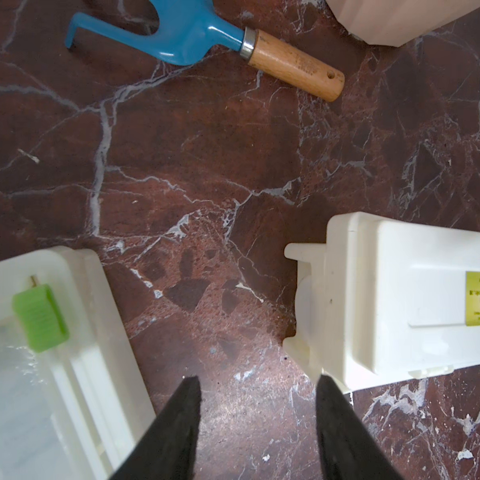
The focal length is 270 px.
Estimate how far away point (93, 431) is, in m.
0.112
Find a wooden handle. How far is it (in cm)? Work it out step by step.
Position in the image: (275, 57)
Edge pixels: (254, 47), (342, 89)
Apparent size = sqrt((342 - 254)**2 + (89 - 47)**2) = 98 px
Physical size ~ 7.7 cm
Depth = focal length * physical size / apparent size = 270 * 7.7 / 98 = 21.2 cm
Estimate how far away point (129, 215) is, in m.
0.186
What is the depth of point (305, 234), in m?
0.234
